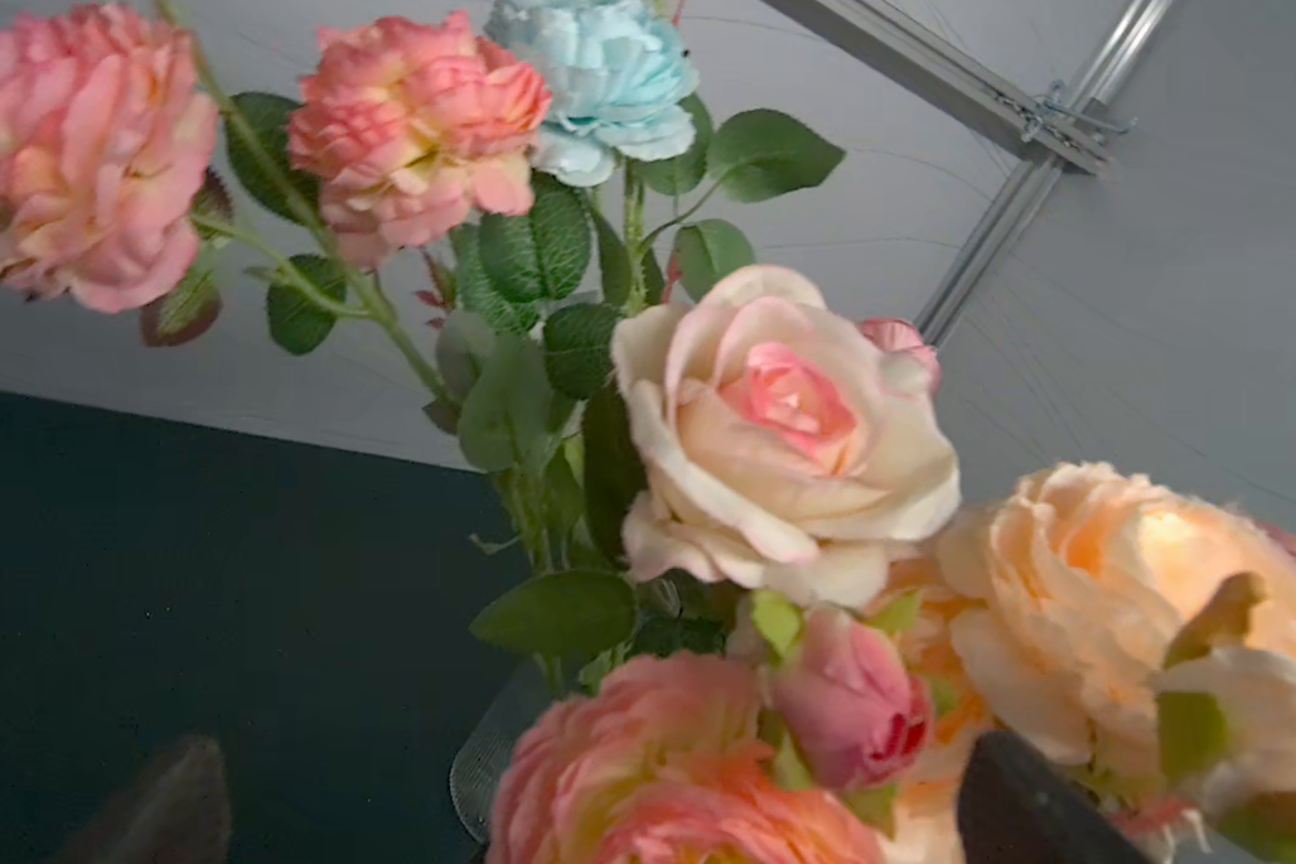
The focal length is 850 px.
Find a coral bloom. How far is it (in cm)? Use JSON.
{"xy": [412, 129], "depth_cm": 22.4}
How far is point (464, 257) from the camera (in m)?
0.270
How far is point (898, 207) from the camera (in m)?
0.949
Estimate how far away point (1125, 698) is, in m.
0.151
